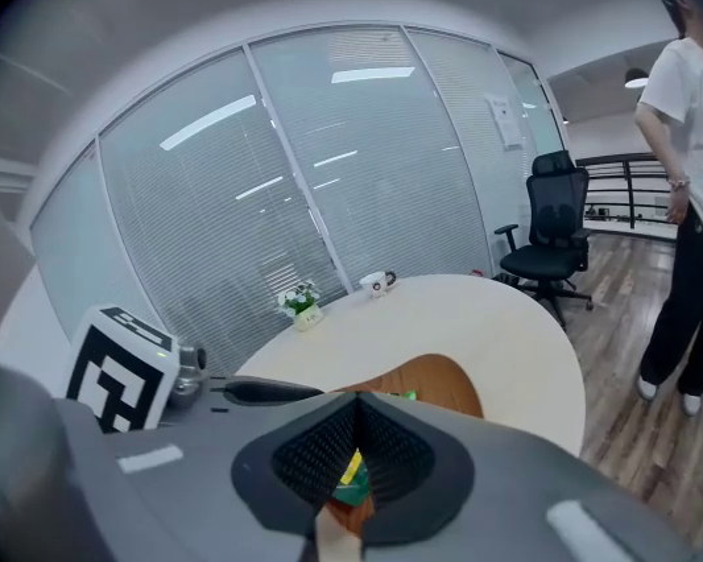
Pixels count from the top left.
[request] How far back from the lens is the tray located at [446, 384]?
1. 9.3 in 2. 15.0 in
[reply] 1.
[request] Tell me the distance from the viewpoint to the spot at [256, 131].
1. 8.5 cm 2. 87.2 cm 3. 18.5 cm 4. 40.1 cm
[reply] 2.
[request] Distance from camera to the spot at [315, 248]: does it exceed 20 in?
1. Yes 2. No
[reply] 1.
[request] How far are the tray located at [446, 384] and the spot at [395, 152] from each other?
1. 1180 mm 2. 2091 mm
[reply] 1.
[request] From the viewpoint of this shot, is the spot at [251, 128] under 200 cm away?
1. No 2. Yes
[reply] 2.
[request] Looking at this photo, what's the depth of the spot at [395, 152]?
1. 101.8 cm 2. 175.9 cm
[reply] 1.
